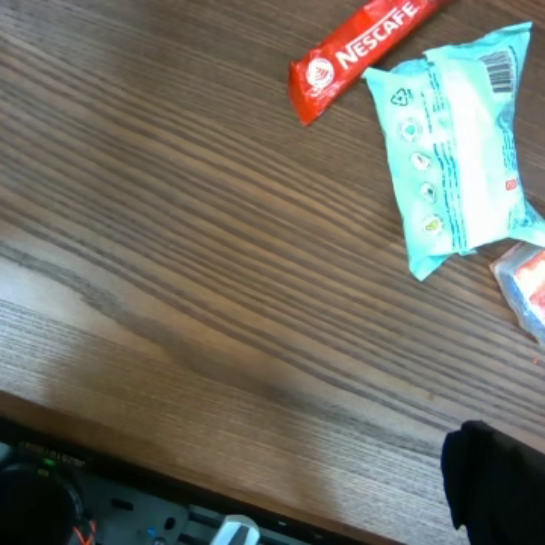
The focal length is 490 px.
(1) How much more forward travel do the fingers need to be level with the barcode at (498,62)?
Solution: Along the tool axis, the barcode at (498,62) sits beyond the tool tip by 19.5 centimeters.
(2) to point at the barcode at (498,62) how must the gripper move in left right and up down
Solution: In its own frame, the gripper should go toward the barcode at (498,62) by 14.1 centimeters right and 5.9 centimeters up.
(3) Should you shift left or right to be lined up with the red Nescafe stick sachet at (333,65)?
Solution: To reach the red Nescafe stick sachet at (333,65), the hand has to go right.
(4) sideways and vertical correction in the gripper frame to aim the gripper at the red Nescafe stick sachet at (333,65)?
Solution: The sideways and vertical offset from the gripper's axis to the red Nescafe stick sachet at (333,65) is 6.2 centimeters right and 5.6 centimeters up.
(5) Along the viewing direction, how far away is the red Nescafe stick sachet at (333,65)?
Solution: The red Nescafe stick sachet at (333,65) has a depth from the camera of 26.5 centimeters.
